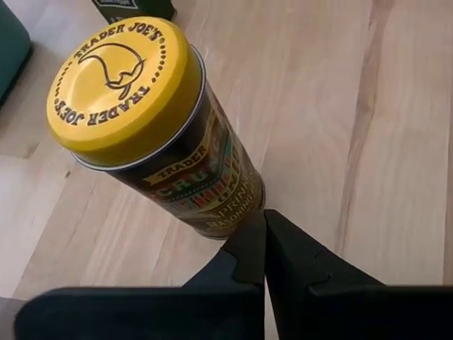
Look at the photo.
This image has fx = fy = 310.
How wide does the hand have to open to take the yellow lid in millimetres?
44
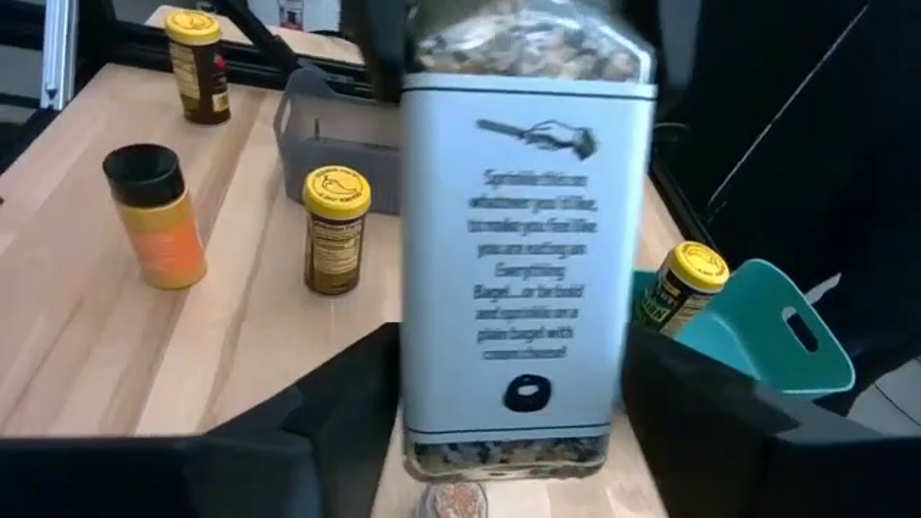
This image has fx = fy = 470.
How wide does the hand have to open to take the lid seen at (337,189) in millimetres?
48
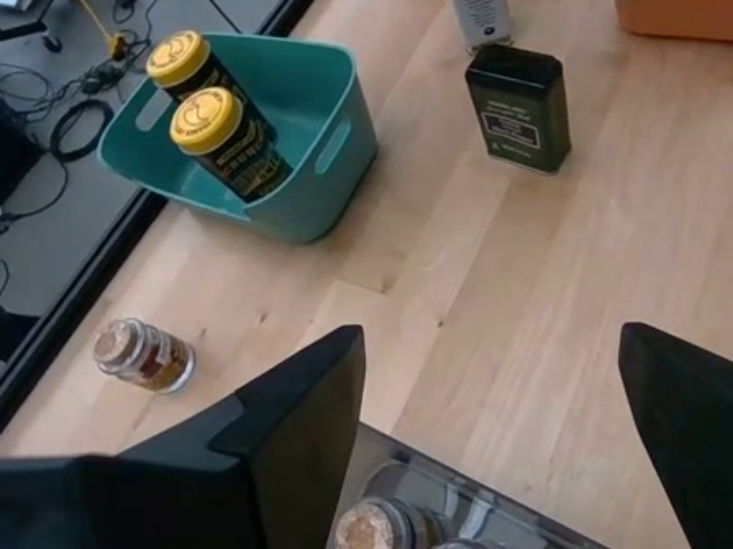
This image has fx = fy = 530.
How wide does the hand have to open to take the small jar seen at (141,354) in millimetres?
39
